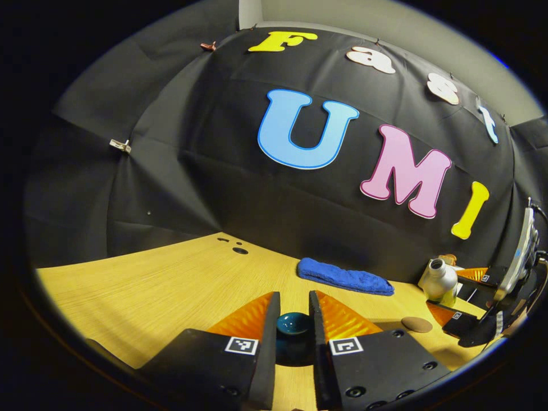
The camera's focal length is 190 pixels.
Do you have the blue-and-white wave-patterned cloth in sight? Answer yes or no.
no
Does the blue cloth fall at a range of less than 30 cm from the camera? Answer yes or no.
no
